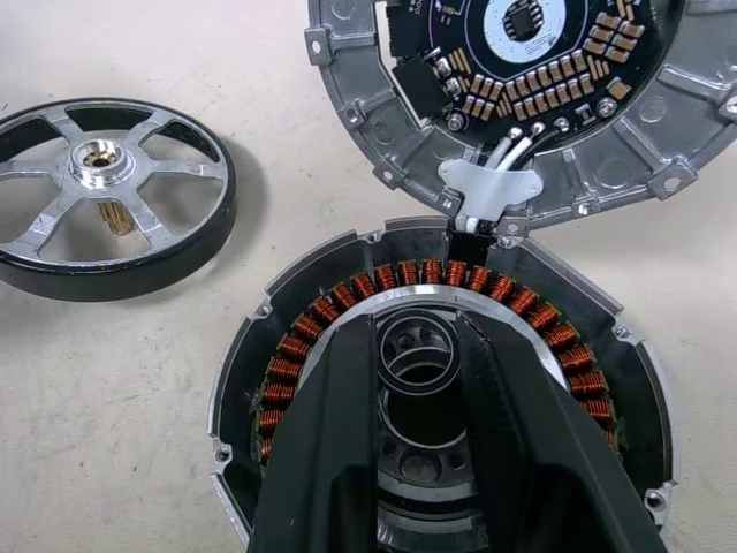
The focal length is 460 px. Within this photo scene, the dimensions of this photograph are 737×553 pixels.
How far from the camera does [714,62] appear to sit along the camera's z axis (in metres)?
0.082

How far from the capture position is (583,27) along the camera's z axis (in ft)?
0.291

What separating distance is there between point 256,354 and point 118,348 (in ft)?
0.196

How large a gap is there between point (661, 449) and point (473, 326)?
1.66 inches

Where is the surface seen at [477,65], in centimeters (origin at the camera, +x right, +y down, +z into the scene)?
(2.5, -4.6, 10.0)

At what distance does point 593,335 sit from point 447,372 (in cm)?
3.7

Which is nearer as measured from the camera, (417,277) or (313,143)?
(417,277)

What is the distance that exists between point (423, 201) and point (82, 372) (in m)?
0.111

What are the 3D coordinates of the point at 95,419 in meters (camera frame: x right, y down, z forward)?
(-0.075, 0.040, 0.126)

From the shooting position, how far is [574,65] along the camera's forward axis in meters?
0.093

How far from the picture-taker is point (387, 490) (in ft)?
0.284

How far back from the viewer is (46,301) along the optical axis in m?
0.149

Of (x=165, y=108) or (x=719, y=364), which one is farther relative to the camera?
(x=165, y=108)

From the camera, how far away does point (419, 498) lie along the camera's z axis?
0.086 metres

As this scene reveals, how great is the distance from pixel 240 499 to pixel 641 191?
10.4cm

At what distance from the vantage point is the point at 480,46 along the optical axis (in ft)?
0.320

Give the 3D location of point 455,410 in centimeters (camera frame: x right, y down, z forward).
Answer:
(1.9, 2.8, 9.3)

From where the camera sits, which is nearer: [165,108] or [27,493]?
[27,493]

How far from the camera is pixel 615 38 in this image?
8.7 centimetres

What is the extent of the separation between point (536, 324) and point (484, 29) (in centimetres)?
6.6

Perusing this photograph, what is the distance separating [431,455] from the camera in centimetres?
8.9
